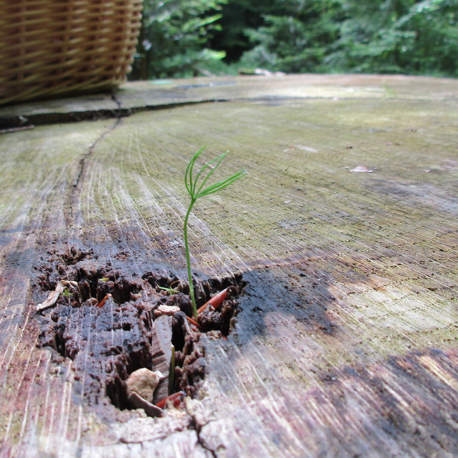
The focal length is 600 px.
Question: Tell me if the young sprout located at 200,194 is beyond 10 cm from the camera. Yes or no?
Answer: Yes

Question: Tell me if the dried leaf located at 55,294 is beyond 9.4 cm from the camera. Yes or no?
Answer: Yes

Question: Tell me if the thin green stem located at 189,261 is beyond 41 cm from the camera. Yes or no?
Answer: No

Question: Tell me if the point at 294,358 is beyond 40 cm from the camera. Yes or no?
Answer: No

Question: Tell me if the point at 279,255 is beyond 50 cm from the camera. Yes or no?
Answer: No

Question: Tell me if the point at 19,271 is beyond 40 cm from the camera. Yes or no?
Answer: No

